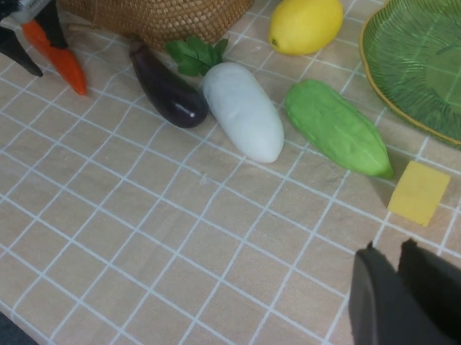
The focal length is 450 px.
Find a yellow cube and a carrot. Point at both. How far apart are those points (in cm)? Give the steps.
Yellow cube: at (421, 186), depth: about 37.8 cm
Carrot: at (60, 56), depth: about 53.5 cm
Offset across the image: about 38.1 cm
Depth offset = 53.5 - 37.8 = 15.7 cm
Total distance = sqrt(offset across the image^2 + depth offset^2) = sqrt(38.1^2 + 15.7^2) = 41.2 cm
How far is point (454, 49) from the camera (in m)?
0.500
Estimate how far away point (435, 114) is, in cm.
45.6
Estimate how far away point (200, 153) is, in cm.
46.8
